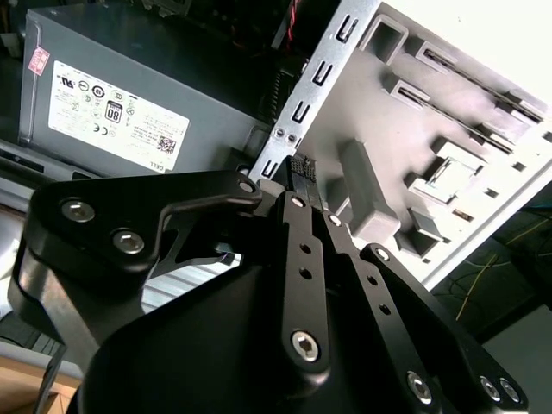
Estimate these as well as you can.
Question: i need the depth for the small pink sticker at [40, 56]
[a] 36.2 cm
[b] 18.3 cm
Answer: [b]

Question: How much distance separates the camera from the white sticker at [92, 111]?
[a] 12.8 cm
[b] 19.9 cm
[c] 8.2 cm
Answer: [b]

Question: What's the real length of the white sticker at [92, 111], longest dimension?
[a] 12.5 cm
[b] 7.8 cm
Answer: [b]

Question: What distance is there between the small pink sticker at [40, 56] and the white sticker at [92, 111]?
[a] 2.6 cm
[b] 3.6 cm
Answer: [b]

